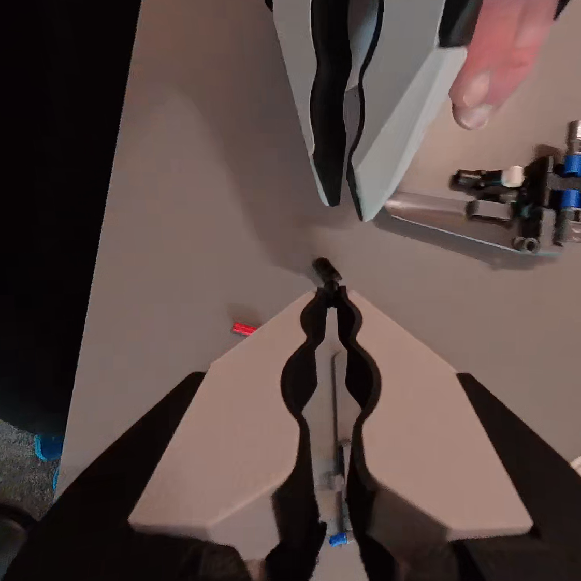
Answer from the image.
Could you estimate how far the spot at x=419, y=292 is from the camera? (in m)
Roughly 0.213 metres
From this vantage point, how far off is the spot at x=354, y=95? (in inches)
Roughly 8.2 inches
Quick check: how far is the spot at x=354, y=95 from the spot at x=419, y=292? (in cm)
Roughly 10.1 centimetres
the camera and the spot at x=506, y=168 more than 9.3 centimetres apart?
Yep
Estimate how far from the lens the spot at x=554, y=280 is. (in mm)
Roughly 216 millimetres
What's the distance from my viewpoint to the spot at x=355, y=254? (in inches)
Roughly 8.3 inches
